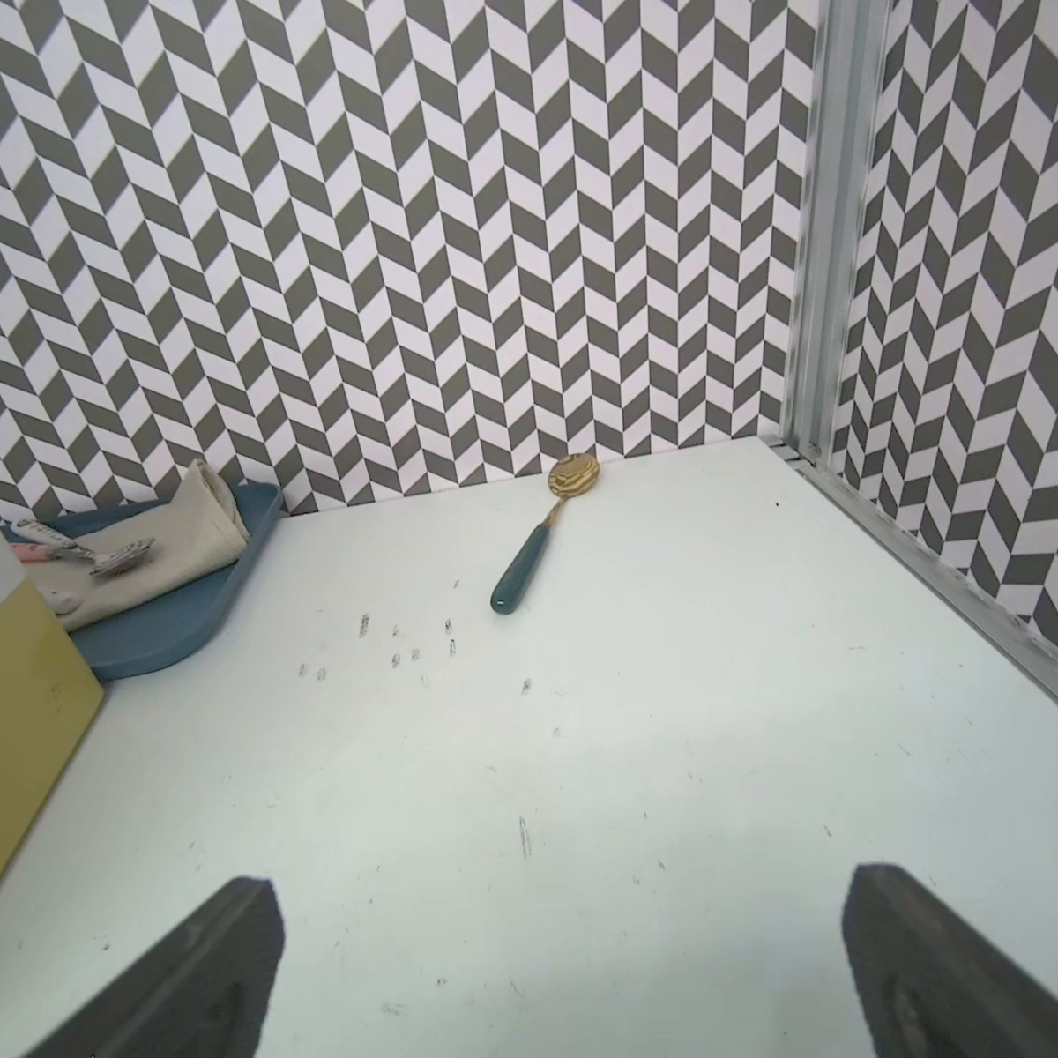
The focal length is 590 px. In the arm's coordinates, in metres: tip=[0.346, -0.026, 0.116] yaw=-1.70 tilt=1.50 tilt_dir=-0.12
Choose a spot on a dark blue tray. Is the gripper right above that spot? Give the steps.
Dark blue tray: at (130, 644)
Where the gripper would land: below the picture
Gap right in the picture ≈ -0.249 m
Gap up in the picture ≈ 0.219 m
Picture right, in the arm's axes = (cos(yaw), sin(yaw)) = (cos(-1.70), sin(-1.70)) = (-0.129, -0.992)
Picture up, in the arm's axes = (-sin(yaw), cos(yaw)) = (0.992, -0.129)
Move = gap right · picture right + gap up · picture up = -0.249 · (-0.129, -0.992) + 0.219 · (0.992, -0.129) = (0.249, 0.219) m
New position = tip + move = (0.346, -0.026) + (0.249, 0.219) = (0.595, 0.193) m
Length of the move = √(0.249² + 0.219²) = 0.332 m
Lined up (within 0.02 m)? 0.332 ≥ 0.02, so no
